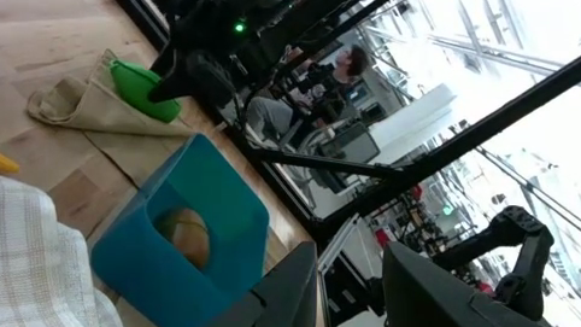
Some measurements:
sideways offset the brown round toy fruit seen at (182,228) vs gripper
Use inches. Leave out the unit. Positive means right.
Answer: -5.0
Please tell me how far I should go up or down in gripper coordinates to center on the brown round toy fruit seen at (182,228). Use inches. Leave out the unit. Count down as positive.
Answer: 3.3
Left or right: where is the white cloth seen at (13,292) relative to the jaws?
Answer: left
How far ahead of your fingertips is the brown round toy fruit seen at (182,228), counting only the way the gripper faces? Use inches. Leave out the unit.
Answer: 8.0
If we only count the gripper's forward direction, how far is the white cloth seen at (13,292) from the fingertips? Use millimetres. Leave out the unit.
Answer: 72
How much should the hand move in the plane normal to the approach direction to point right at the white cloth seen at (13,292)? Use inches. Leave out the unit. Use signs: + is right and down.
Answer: [-6.6, 2.3]
